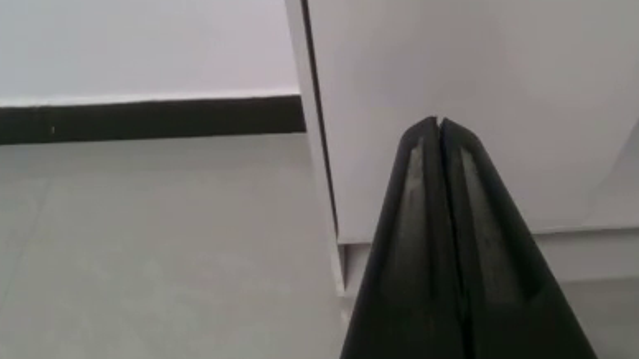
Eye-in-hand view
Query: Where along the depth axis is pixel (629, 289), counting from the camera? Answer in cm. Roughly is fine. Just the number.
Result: 52
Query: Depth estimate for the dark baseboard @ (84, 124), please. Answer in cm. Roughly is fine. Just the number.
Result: 64
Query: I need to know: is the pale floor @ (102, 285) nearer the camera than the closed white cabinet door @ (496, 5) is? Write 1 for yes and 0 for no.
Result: 0
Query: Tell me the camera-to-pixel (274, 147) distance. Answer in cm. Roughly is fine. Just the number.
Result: 64
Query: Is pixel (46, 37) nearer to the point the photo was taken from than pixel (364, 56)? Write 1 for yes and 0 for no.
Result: 0
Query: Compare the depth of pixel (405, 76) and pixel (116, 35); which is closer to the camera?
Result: pixel (405, 76)
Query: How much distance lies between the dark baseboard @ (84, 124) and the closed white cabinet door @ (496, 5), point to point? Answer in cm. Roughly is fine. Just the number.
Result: 52
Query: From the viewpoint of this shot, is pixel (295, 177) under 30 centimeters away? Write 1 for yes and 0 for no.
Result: 0
